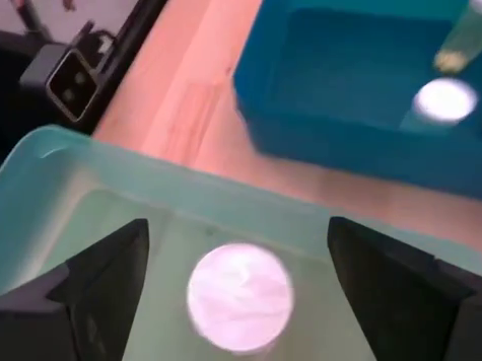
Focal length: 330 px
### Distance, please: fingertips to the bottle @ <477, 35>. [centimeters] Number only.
24

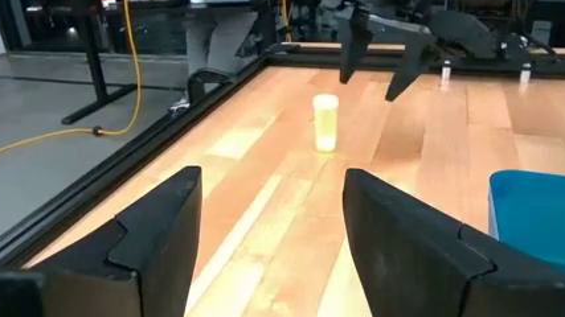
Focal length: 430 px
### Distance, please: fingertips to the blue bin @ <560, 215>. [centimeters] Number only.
29

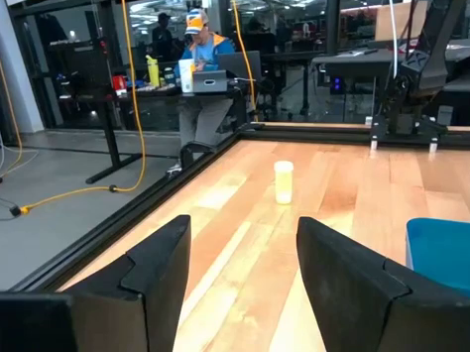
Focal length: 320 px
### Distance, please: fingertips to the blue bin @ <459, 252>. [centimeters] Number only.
29

